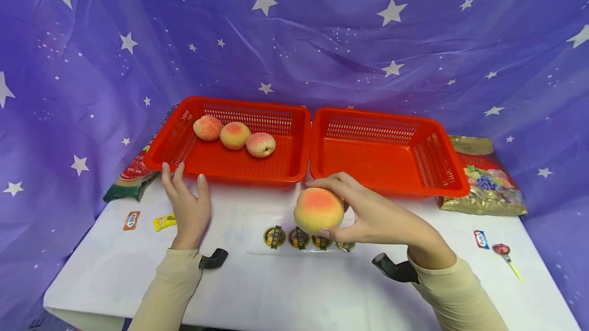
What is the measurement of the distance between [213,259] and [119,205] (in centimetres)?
28.0

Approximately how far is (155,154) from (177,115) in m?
0.13

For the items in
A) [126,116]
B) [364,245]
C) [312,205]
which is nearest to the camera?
[312,205]

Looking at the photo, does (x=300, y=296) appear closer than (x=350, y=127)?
Yes

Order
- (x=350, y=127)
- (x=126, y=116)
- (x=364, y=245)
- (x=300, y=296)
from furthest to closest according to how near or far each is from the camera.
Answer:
(x=350, y=127)
(x=126, y=116)
(x=364, y=245)
(x=300, y=296)

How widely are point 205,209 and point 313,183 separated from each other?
23.9 centimetres

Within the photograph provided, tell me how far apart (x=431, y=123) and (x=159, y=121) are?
758 mm

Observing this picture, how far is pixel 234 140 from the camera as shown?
1.817 feet

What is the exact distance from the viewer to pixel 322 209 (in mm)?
281

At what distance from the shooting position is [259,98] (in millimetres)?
611

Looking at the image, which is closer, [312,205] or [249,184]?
[312,205]

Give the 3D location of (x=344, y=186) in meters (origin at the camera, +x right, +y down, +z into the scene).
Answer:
(0.069, 0.031, 0.287)

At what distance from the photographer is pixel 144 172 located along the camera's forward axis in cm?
50.6

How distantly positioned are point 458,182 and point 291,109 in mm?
441

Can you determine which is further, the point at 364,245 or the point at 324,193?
the point at 364,245

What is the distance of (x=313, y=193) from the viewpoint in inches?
11.57

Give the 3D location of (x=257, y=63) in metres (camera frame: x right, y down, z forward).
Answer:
(-0.090, -0.281, 0.518)

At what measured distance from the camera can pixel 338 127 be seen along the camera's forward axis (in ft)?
2.06

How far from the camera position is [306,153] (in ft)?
1.58

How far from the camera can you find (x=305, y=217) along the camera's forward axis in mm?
289

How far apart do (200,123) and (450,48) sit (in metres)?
0.61

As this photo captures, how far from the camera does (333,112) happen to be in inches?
22.72

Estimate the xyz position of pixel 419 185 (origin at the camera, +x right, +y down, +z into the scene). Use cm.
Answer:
(33.5, 6.0, 55.8)
